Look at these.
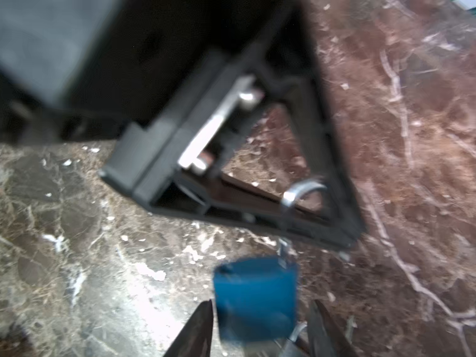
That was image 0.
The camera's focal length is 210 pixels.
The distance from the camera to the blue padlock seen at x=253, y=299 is 0.091 m.
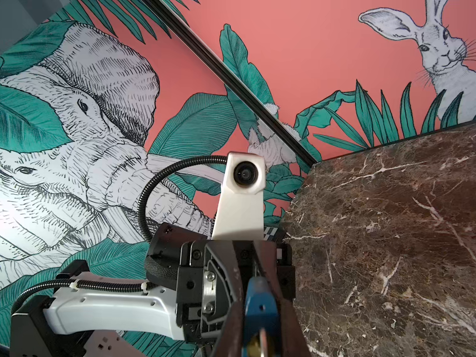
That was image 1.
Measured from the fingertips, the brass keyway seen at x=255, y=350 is 0.029 m away.
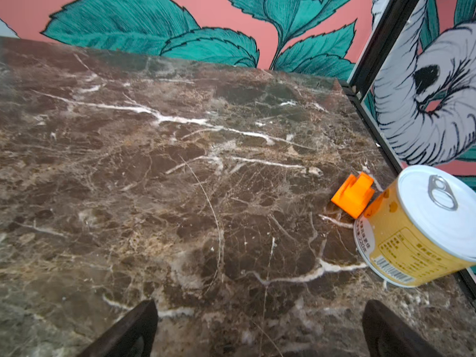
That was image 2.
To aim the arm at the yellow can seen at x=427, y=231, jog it 0.111 m right and 0.006 m up.
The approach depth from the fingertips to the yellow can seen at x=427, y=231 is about 0.047 m.
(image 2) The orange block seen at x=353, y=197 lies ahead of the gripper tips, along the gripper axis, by 0.112 m.
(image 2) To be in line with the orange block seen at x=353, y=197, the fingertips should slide 0.092 m right.
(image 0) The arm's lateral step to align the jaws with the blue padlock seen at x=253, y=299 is 0.001 m left.
